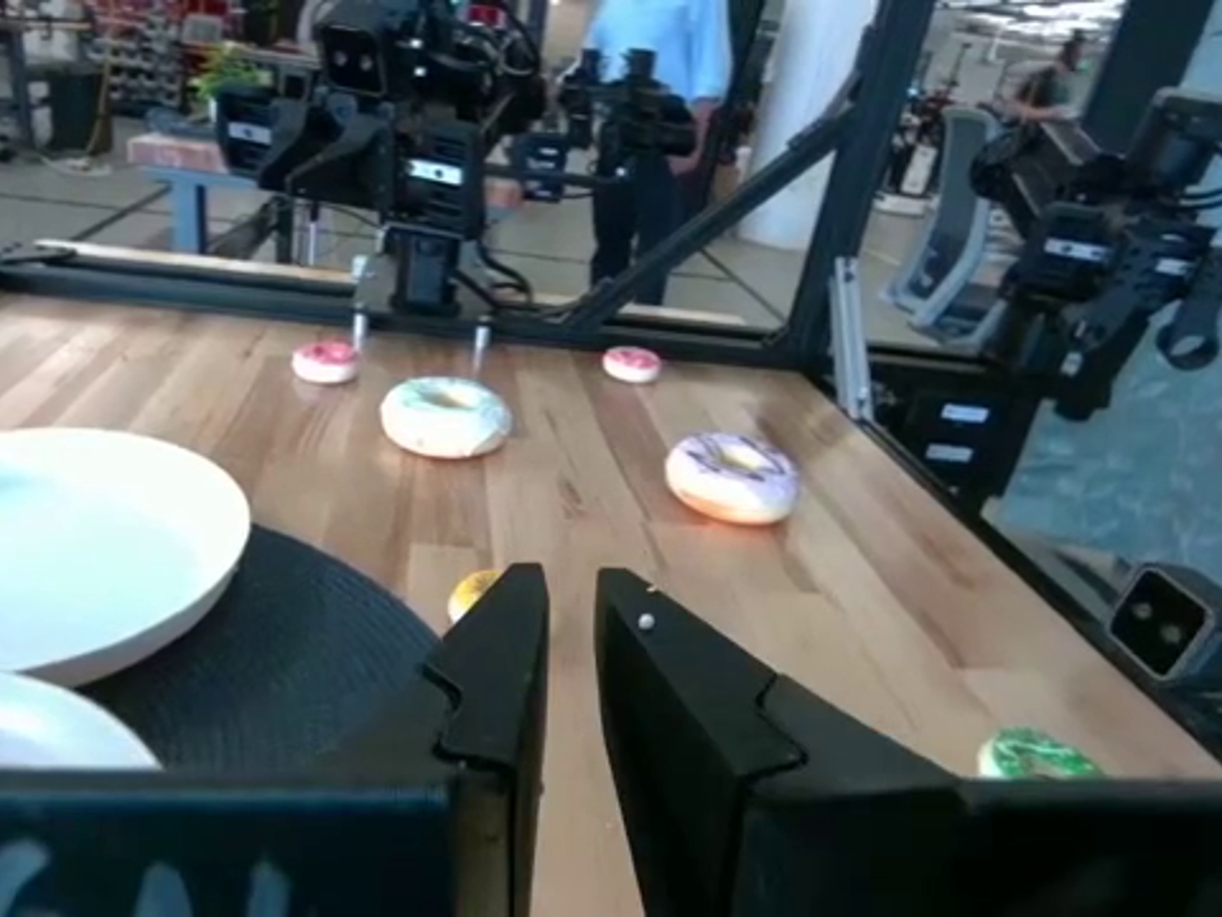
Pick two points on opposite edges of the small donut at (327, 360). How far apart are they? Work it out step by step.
Real size: about 4.7 cm
Edges: (294, 362), (357, 362)
Apparent size = 357 - 294 = 63 px
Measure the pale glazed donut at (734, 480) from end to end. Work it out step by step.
Real size: about 8.1 cm
Edges: (665, 467), (798, 489)
Apparent size = sqrt((798 - 665)^2 + (489 - 467)^2) = 135 px
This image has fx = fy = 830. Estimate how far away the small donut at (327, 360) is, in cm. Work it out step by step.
Depth = focal length * real size / apparent size = 830 * 4.7 / 63 = 61.9 cm
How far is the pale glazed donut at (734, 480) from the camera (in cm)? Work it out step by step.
Depth = focal length * real size / apparent size = 830 * 8.1 / 135 = 49.8 cm
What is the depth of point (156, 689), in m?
0.316
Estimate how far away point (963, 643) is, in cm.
41.9
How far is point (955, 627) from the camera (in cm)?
43.0
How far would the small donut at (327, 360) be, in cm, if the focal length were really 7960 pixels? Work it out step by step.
Depth = focal length * real size / apparent size = 7960 * 4.7 / 63 = 593.8 cm
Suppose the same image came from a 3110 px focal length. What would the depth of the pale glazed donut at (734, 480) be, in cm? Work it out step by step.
Depth = focal length * real size / apparent size = 3110 * 8.1 / 135 = 186.6 cm
